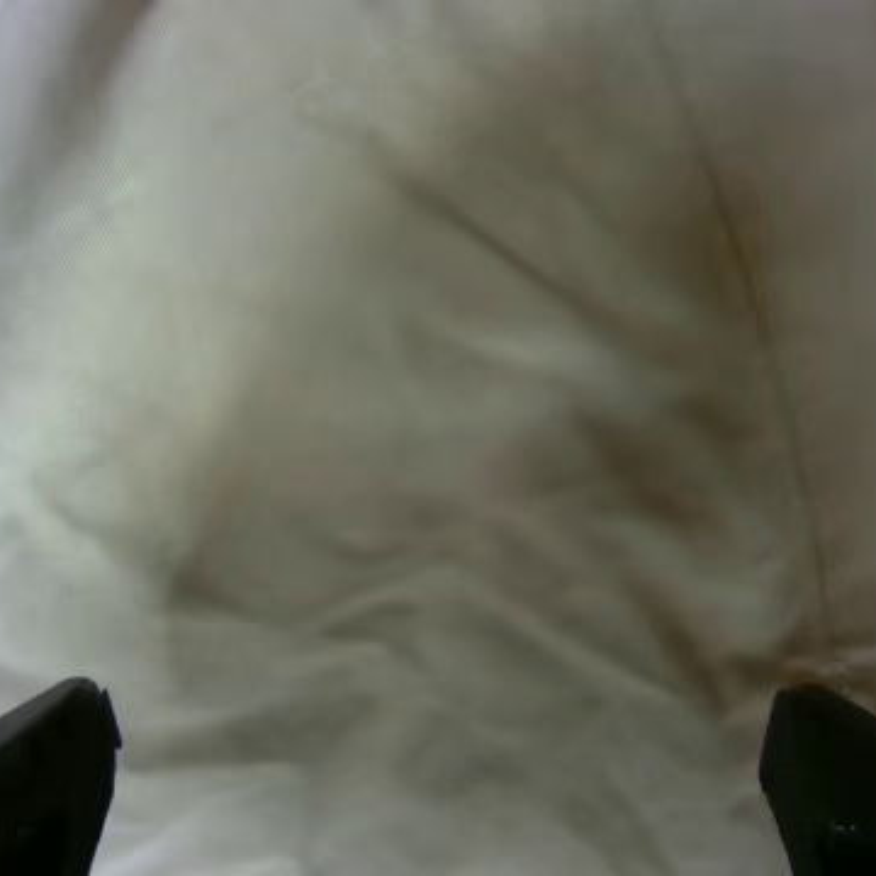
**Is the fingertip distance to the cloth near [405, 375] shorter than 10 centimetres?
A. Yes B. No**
A

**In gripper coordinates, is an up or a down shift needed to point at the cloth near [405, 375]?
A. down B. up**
B

